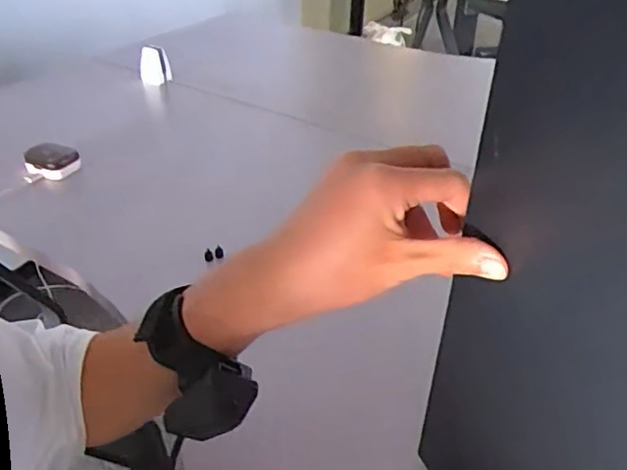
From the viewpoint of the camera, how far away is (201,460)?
1.475ft

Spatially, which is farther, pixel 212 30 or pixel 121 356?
pixel 212 30

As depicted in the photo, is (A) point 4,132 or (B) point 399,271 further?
(A) point 4,132

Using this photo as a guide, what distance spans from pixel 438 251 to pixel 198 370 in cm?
16.3

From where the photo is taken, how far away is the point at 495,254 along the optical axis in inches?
12.04

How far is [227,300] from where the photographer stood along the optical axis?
1.132ft

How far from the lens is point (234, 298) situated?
34.1cm

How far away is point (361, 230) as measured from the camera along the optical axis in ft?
1.018

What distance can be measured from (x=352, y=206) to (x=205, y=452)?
244mm

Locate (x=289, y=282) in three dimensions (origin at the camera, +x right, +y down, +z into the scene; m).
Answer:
(-0.013, 0.025, 0.319)

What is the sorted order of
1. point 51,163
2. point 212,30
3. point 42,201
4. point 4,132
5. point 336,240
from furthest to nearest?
point 212,30
point 4,132
point 42,201
point 51,163
point 336,240

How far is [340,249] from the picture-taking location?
314 millimetres

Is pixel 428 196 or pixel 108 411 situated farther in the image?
pixel 108 411

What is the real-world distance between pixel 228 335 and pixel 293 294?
56mm

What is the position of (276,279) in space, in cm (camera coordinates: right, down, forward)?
(-2.0, 2.4, 32.2)

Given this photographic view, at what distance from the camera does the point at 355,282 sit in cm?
32.5

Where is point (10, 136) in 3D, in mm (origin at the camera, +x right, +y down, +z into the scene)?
(-627, -203, 1240)

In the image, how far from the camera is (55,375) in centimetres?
41.6

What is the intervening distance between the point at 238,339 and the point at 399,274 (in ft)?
0.340

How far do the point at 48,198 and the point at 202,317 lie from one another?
0.773 metres

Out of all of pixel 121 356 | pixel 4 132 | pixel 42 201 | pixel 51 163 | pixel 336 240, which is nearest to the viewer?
pixel 336 240

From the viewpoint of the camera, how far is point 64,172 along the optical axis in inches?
31.69

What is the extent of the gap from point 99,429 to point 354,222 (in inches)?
10.37
